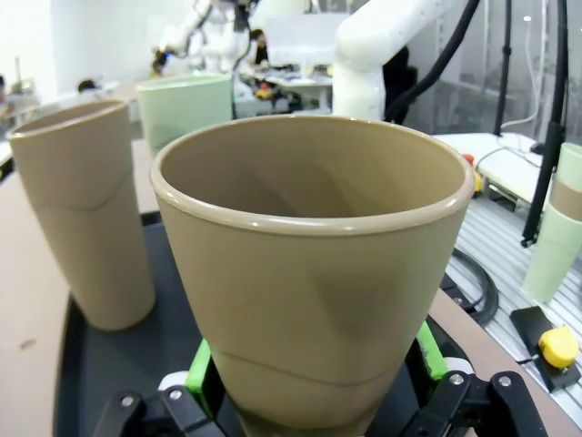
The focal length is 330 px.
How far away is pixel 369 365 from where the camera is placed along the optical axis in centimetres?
7.5

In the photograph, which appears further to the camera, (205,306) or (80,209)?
(80,209)

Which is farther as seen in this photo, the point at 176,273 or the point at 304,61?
the point at 304,61

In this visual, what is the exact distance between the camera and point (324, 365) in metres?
0.07

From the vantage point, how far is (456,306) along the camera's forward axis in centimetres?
24.6

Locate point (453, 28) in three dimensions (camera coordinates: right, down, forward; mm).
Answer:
(1564, -1884, 2540)

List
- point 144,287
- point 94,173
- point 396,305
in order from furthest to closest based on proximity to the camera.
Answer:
point 144,287 → point 94,173 → point 396,305

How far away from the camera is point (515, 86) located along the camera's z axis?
2272 millimetres

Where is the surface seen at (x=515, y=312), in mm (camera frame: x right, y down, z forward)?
(331, 130, 401)

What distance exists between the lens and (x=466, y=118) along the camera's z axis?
3.08m

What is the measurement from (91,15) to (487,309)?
5160 mm

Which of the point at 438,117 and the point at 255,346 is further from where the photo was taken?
the point at 438,117

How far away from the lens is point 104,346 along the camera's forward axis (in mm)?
208

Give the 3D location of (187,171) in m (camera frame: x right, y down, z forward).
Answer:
(-0.030, -0.015, 0.093)

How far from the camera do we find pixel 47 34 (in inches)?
87.29

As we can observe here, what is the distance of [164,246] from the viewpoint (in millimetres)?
321

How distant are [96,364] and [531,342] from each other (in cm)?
49.4

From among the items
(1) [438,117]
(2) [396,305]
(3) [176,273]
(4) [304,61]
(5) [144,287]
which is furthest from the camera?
(1) [438,117]

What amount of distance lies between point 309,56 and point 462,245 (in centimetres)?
178.4

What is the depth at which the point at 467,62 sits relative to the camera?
2694mm

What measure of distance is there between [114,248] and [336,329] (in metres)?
0.18

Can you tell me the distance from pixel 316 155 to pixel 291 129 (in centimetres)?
1.3

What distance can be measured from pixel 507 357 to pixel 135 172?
55.2 cm
